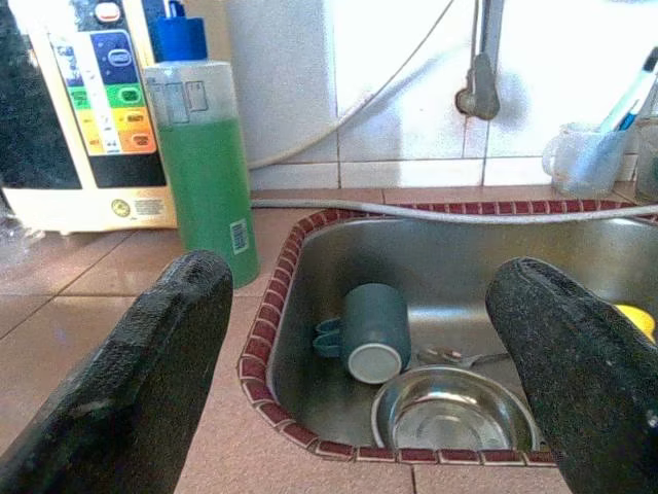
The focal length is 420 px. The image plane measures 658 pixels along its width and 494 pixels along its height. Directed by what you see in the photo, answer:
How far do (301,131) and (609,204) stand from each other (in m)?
0.375

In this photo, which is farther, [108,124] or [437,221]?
[437,221]

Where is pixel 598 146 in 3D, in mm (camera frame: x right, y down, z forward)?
(294, -107, 459)

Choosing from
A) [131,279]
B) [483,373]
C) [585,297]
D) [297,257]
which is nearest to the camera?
[585,297]

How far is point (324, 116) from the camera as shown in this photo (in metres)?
0.522

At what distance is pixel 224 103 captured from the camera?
0.290 metres

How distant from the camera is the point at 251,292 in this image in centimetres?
33.5

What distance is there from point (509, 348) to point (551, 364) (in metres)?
0.017

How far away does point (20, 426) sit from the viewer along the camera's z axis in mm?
222

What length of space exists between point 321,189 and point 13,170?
33.2 centimetres

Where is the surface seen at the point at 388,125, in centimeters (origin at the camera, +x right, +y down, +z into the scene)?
(6.8, -15.0, 52.4)

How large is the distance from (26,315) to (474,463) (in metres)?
0.331

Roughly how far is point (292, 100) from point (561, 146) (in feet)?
1.072

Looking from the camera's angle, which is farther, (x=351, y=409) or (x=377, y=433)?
(x=351, y=409)

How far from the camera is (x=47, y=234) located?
1.457ft

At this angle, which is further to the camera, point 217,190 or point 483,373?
point 483,373

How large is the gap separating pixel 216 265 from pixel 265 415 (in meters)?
0.154

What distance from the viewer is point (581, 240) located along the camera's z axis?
0.471m

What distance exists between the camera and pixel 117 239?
43.2 cm

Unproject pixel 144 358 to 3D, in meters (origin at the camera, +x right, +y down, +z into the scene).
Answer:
(-0.029, 0.017, 0.062)

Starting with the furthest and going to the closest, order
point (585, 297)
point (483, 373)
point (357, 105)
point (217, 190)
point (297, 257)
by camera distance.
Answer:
point (357, 105) > point (483, 373) > point (297, 257) > point (217, 190) > point (585, 297)

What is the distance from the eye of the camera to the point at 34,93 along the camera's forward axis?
352mm

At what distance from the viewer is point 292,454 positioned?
19.8 cm
